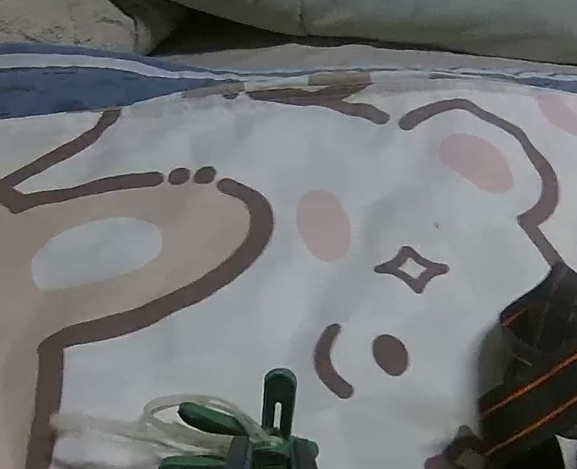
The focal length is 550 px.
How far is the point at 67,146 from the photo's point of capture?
313 millimetres

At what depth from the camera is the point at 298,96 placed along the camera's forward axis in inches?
13.63

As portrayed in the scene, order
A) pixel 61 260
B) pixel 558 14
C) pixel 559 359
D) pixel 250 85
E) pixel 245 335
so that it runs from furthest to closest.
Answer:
pixel 558 14 → pixel 250 85 → pixel 61 260 → pixel 245 335 → pixel 559 359

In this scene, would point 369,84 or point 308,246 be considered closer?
point 308,246

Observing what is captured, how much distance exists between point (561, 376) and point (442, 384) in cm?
5.7

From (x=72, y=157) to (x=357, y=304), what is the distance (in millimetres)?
187

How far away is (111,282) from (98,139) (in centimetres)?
11.7

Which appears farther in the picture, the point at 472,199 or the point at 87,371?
the point at 472,199

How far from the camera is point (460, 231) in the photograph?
27.9 cm

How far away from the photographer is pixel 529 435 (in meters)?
0.157

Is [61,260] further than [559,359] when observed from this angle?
Yes

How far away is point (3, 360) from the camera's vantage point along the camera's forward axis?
20.4 cm

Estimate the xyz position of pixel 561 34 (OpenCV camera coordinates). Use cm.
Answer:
(30.3, -23.6, 53.4)

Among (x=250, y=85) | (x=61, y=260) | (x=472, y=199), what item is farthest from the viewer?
(x=250, y=85)

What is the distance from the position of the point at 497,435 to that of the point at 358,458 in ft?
0.169

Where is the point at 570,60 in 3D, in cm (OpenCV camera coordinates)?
(32.3, -21.3, 55.4)

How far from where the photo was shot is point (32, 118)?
0.330 m

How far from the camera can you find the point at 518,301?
0.757 feet

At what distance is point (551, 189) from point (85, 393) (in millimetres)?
279

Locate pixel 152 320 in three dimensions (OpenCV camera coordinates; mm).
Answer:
(-58, 36, 228)

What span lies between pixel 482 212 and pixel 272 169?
0.389ft

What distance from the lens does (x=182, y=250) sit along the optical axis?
260mm

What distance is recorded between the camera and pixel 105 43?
412 millimetres
